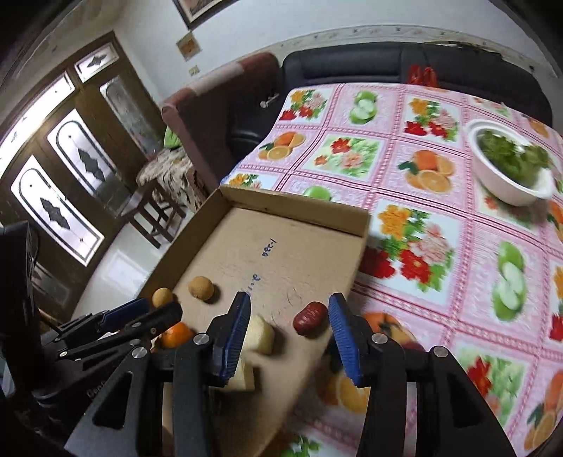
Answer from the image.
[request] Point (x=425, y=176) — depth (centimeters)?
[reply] 22.7
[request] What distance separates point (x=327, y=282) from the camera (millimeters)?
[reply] 195
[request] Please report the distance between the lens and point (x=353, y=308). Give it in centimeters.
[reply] 17.6
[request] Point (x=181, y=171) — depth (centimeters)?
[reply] 146.6
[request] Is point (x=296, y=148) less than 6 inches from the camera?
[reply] No.
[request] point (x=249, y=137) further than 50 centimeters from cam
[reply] Yes.
